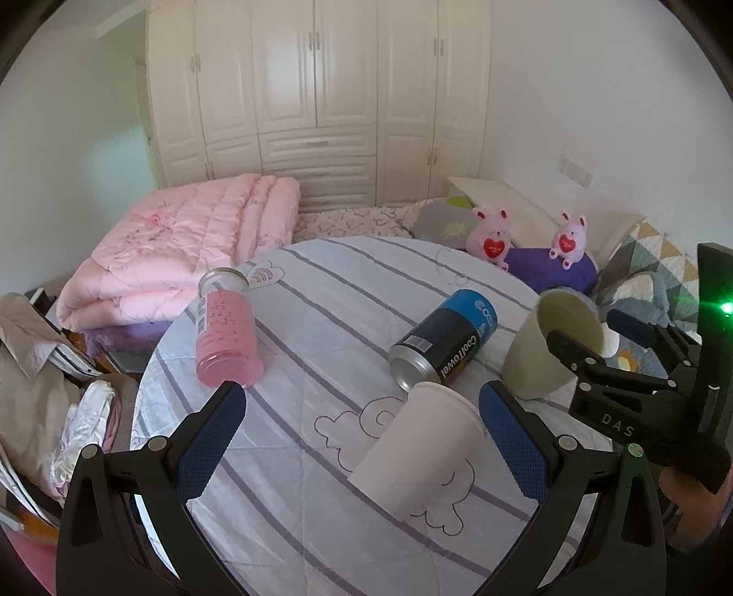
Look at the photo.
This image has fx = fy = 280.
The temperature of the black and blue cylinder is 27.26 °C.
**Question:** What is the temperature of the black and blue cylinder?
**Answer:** The temperature of the black and blue cylinder is 27.26 °C.

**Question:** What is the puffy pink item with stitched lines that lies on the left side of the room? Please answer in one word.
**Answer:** Quilt

**Question:** So how far away from us is the spot at [367, 83] in this picture? Use a full sentence.
**Answer:** From the lens, the spot at [367, 83] is about 141.4 centimetres away.

**Question:** How long would a straight line from the table at [284, 482] to the folded pink quilt at [183, 257] be? Use a full sentence.
**Answer:** The distance separating the table at [284, 482] and the folded pink quilt at [183, 257] is roughly 79.5 centimetres.

**Question:** Depth of the folded pink quilt at [183, 257] from the viewer? Use a full sentence.
**Answer:** Measured from the camera, the folded pink quilt at [183, 257] is 75.1 centimetres away.

**Question:** Estimate the distance between the camera and the table at [284, 482]. Use a full sentence.
**Answer:** The estimated depth of the table at [284, 482] from the camera is 19.2 centimetres.

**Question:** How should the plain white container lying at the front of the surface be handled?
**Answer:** It should be gripped gently around its sides so that it is not crushed.

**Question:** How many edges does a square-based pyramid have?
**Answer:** A square-based pyramid has eight edges.

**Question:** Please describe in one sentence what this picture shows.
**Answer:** The picture shows black grippers around a cloth-covered surface holding several cylindrical containers, in a bedroom with pink bedding and white wardrobes.

